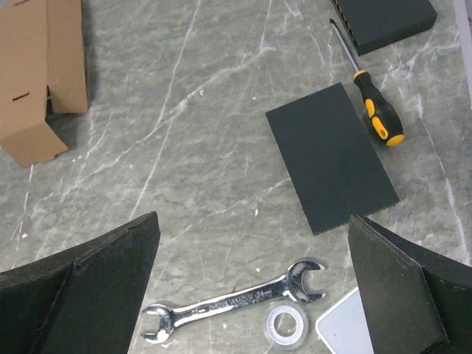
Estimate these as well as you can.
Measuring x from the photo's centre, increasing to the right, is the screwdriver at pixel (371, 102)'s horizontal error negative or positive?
positive

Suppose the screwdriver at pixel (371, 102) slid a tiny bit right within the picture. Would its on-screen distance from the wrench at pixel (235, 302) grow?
yes

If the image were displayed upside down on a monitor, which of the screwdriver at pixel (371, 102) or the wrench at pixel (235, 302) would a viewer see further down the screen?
the screwdriver

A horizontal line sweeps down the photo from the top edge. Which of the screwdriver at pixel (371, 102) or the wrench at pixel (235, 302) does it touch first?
the screwdriver

